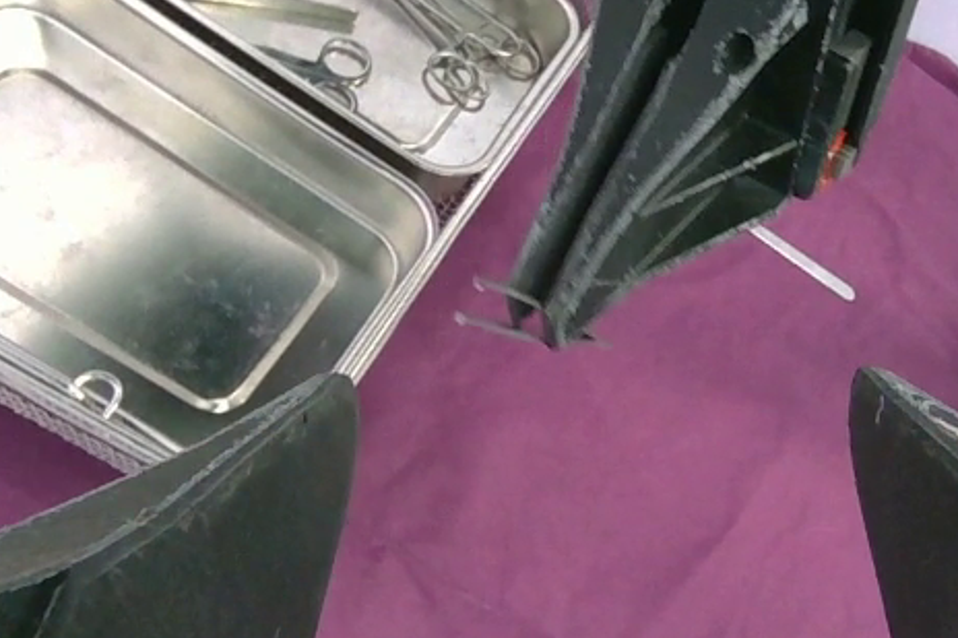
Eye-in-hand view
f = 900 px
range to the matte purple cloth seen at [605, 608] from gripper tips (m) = 0.30
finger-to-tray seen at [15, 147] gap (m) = 0.36
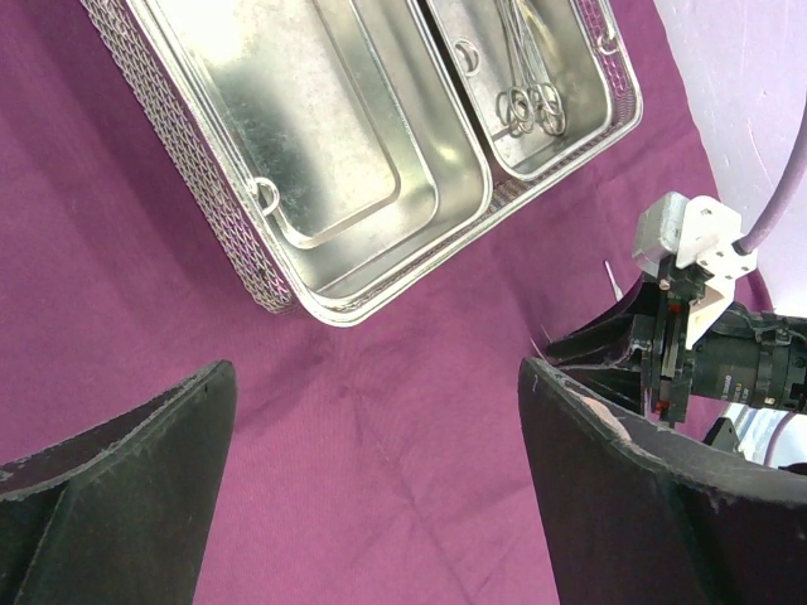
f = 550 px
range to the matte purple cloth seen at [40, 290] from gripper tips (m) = 0.18
